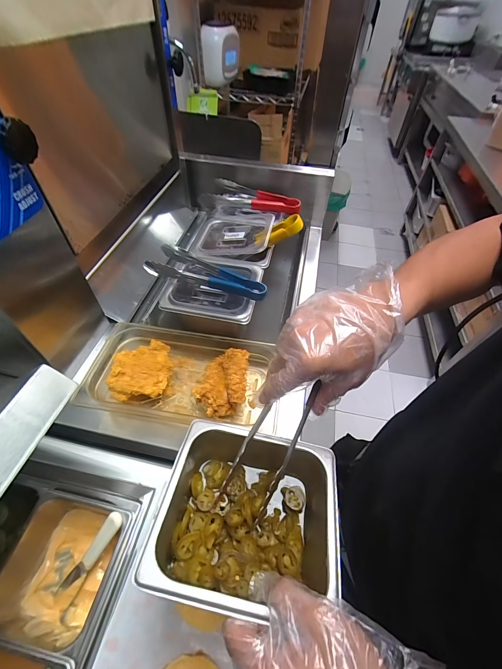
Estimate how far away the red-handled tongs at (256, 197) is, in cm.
75.0
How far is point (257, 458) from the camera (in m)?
0.270
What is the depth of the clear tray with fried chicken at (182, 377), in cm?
51.5
